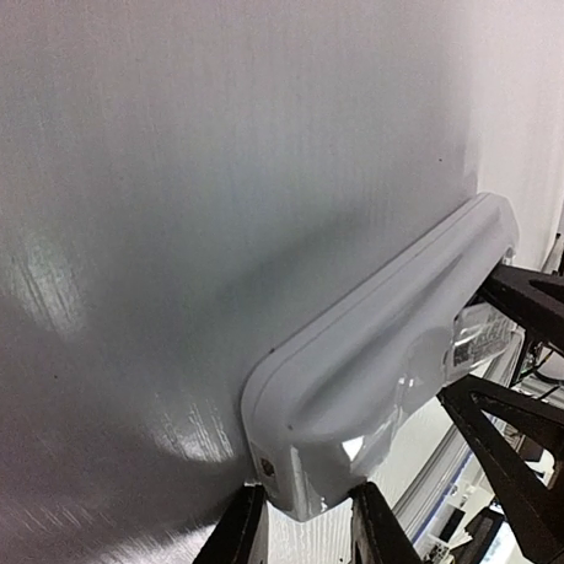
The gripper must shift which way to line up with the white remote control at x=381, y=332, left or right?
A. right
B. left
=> A
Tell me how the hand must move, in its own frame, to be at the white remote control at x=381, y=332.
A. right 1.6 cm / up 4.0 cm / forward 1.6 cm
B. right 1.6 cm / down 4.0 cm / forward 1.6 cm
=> A
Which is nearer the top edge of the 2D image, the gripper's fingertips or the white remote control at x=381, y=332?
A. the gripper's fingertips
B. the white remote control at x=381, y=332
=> B
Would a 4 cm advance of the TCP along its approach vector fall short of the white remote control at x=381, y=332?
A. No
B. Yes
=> A
